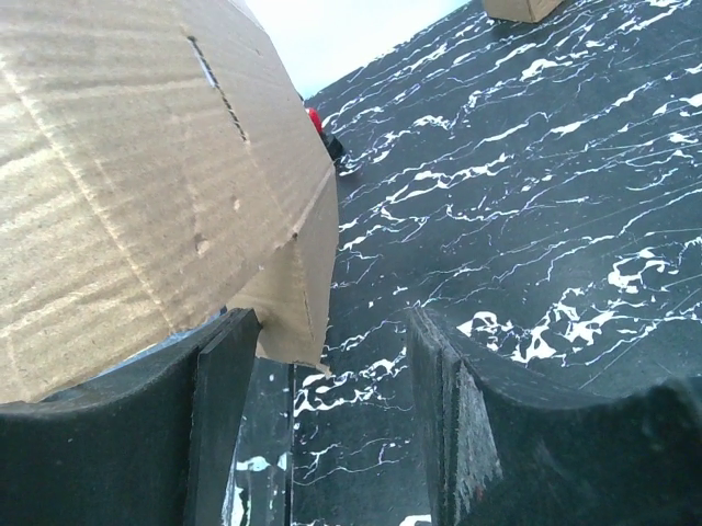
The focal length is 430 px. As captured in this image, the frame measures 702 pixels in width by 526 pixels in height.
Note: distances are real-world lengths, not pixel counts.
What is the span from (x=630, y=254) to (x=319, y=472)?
0.319 m

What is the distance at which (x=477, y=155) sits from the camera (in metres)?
0.495

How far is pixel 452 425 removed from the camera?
0.099m

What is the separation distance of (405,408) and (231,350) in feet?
0.910

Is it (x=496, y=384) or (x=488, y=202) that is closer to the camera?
(x=496, y=384)

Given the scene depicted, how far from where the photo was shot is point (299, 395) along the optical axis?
1.439 feet

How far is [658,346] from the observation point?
0.300m

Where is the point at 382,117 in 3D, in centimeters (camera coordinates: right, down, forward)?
(4.5, -22.2, 64.1)

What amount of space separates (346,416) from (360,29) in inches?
25.89

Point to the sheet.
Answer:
(121, 186)

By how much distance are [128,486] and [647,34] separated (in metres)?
0.605

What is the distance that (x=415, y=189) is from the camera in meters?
0.519

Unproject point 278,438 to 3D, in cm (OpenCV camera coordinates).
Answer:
(-7.3, 17.0, 42.6)

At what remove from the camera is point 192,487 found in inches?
3.68

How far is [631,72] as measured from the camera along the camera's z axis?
44.5 centimetres

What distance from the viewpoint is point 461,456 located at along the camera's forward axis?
9.3 cm

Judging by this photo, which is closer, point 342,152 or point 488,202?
point 488,202

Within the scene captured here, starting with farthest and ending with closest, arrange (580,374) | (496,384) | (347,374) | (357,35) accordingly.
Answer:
(357,35), (347,374), (580,374), (496,384)
